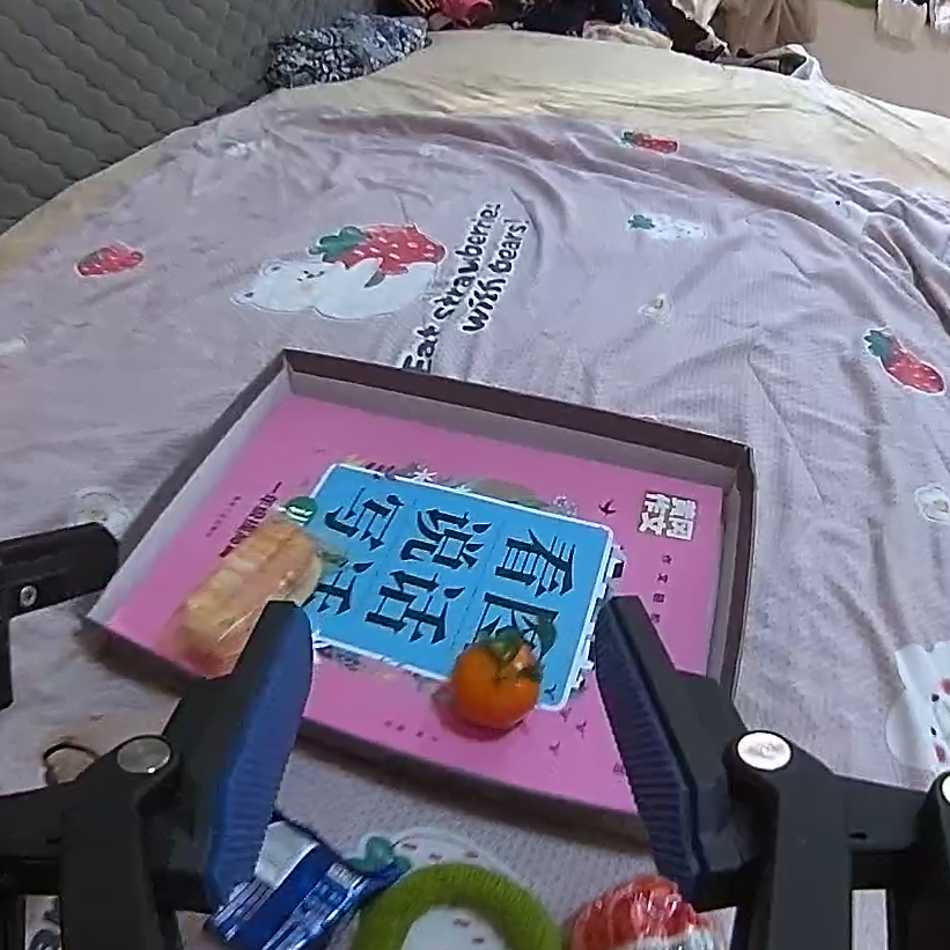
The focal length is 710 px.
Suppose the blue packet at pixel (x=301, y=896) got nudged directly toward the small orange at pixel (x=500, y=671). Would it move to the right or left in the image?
Right.
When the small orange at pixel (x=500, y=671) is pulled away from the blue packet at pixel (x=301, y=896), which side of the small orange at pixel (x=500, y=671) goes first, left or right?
Right.
